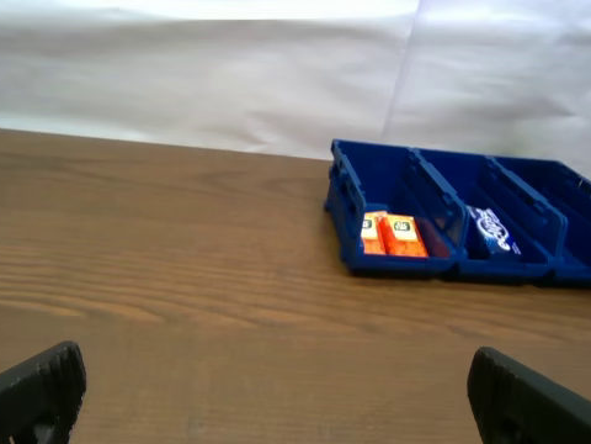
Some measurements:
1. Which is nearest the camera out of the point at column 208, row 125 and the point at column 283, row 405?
point at column 283, row 405
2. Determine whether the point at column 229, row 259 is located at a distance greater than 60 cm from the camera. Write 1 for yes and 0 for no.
0
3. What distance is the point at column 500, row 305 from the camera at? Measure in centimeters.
39.5
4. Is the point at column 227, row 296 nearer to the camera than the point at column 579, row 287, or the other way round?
point at column 227, row 296
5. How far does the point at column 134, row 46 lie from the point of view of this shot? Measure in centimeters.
52.1
